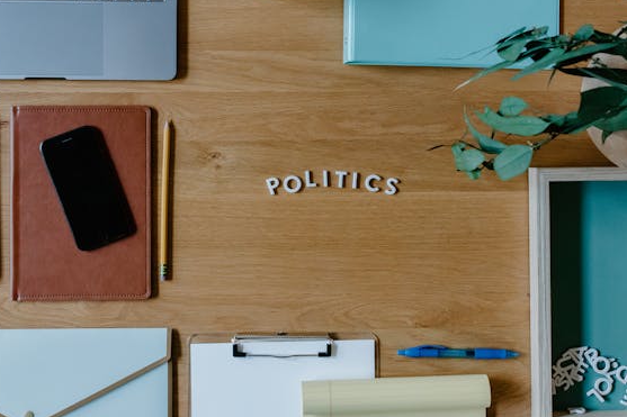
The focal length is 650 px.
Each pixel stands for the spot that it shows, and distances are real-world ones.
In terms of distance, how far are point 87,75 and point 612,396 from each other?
701 millimetres

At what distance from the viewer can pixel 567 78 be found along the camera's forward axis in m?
0.76

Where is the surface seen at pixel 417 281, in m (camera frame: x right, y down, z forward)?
(0.12, 0.08, 0.75)

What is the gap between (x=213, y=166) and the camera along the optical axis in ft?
2.41

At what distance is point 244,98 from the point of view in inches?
28.9

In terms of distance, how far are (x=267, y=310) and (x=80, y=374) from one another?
0.72ft

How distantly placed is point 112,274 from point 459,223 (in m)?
0.40

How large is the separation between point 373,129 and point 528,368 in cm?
33

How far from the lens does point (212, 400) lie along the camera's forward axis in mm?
729

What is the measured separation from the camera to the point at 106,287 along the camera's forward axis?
723mm

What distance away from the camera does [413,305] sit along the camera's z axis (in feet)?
2.47

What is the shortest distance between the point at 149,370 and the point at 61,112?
0.31 m

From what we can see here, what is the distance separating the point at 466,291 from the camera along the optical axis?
0.76 metres

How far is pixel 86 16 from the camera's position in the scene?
0.70m

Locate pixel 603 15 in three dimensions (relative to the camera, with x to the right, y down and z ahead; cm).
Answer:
(33, -22, 75)

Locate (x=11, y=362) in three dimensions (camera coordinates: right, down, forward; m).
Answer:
(-0.34, 0.17, 0.72)

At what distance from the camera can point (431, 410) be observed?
0.73 meters

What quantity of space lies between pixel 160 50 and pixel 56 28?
0.11 meters
